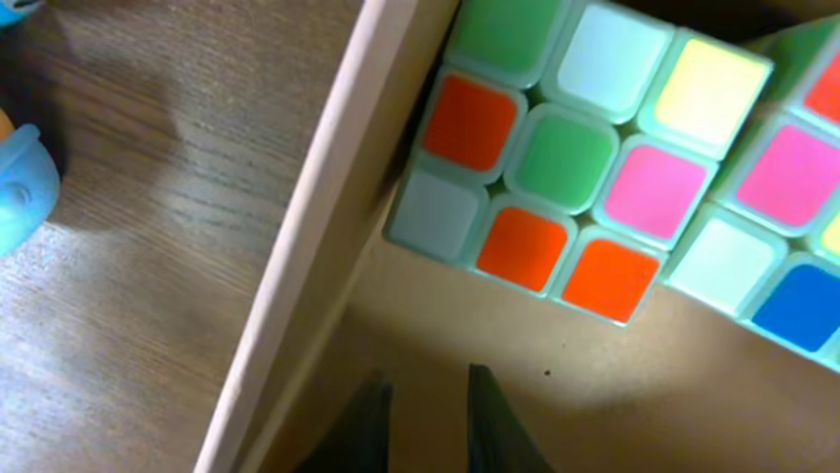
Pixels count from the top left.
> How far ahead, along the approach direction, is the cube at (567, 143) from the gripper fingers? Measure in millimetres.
roughly 10 mm
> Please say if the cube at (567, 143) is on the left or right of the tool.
right
